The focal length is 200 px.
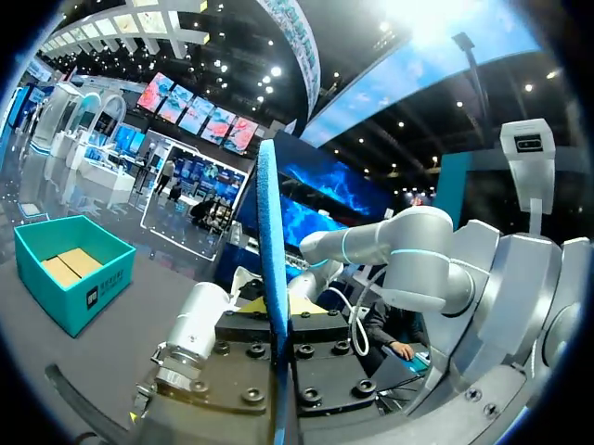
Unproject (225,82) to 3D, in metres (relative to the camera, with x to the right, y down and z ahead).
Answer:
(-2.139, -4.539, 4.979)

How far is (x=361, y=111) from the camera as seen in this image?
4.260 metres

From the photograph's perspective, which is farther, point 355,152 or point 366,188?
point 355,152

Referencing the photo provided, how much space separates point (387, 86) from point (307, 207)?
345.1cm

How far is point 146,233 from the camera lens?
2.853 m

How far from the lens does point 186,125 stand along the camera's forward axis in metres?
5.204

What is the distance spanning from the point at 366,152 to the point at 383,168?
0.935 meters

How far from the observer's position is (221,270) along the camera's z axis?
2.260 metres

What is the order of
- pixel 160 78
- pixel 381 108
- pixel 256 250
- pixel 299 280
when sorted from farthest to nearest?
pixel 160 78, pixel 381 108, pixel 256 250, pixel 299 280

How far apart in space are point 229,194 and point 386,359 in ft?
18.695

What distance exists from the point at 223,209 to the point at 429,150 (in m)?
6.269

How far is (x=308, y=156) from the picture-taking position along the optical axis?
2.253 m

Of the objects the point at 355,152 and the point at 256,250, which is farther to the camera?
the point at 355,152

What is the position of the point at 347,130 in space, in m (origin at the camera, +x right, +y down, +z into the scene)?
(1.757, -2.832, 5.429)

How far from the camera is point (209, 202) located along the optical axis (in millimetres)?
5132

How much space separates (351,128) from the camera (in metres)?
5.280

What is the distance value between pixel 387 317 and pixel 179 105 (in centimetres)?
741.6

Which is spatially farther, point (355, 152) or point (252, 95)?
point (355, 152)

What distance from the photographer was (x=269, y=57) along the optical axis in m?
3.598

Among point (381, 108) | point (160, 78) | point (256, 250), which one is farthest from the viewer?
point (160, 78)

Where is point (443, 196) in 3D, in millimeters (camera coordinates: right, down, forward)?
(1924, -326, 1916)

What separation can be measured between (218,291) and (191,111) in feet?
22.671

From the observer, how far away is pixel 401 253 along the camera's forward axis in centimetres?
28.4
